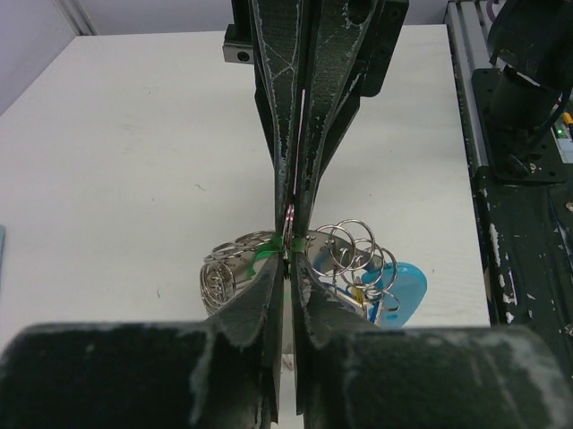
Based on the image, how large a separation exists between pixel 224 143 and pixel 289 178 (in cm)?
35.1

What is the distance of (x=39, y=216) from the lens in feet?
1.386

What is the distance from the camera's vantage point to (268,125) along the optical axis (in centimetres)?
16.2

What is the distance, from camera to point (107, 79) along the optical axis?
584 mm

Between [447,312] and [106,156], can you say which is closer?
[447,312]

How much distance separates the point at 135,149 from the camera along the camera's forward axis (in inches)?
18.62

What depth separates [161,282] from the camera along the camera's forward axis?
351 mm

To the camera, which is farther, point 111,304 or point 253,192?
point 253,192

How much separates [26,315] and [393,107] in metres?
0.483

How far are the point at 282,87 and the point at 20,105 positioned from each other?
0.650 meters

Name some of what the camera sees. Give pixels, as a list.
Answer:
- keyring [347, 251]

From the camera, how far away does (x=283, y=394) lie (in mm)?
279

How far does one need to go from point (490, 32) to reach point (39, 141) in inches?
23.45

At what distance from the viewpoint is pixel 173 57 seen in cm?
60.0

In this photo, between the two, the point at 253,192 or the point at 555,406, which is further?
the point at 253,192

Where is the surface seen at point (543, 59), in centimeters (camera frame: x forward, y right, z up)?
(30.4, 22.1, 13.6)

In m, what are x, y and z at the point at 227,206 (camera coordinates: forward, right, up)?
(0.398, -0.073, 0.009)

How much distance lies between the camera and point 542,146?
382 mm
